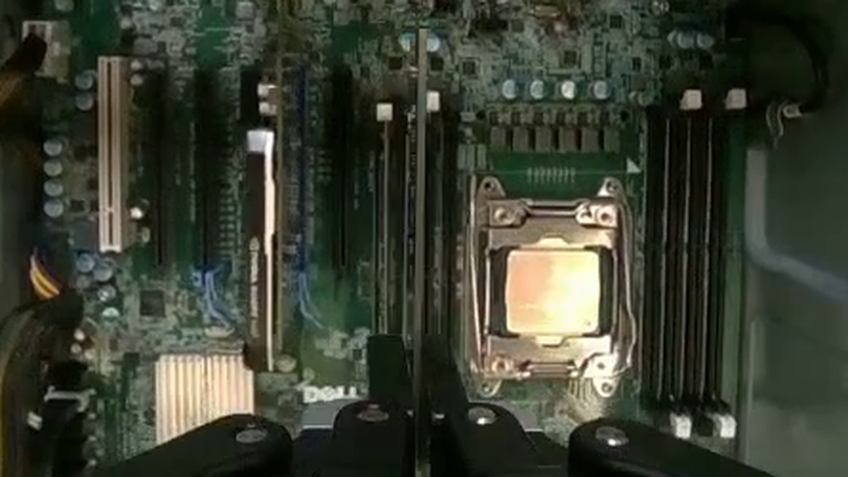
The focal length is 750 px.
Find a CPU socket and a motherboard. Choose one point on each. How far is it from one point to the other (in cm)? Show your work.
CPU socket: at (551, 315), depth ≈ 34.0 cm
Motherboard: at (479, 149), depth ≈ 34.2 cm
Gap across the image ≈ 8.2 cm
Depth gap = 34.2 − 34.0 = 0.2 cm
Distance = √(gap across the image² + depth gap²) = √(8.2² + 0.2²) = 8.2 cm
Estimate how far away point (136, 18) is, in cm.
33.9
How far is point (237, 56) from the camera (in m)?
0.341
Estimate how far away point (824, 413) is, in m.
0.289
